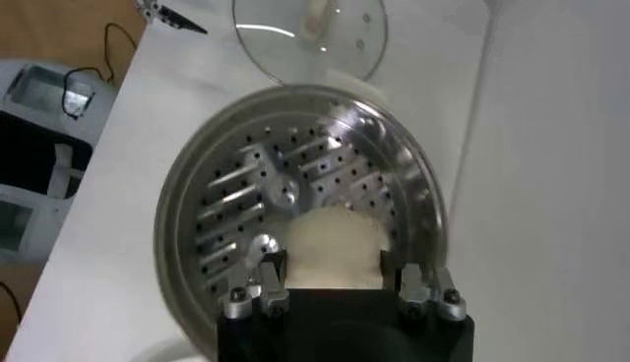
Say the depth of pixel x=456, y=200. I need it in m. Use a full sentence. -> As far as I can tell, pixel x=456, y=200 is 0.603 m from the camera.
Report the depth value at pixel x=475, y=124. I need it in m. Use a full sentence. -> Relative to the camera, pixel x=475, y=124 sits at a depth of 0.618 m.
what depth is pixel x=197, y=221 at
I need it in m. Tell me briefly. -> Along the camera's viewing axis, pixel x=197, y=221 is 0.358 m out.
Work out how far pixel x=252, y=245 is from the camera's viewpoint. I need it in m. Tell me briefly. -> The depth of pixel x=252, y=245 is 0.372 m.
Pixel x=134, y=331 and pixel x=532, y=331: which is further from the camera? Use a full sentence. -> Seen from the camera, of pixel x=134, y=331 and pixel x=532, y=331 the further one is pixel x=134, y=331.
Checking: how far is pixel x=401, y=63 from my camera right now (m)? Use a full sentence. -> In this image, the depth of pixel x=401, y=63 is roughly 0.611 m.
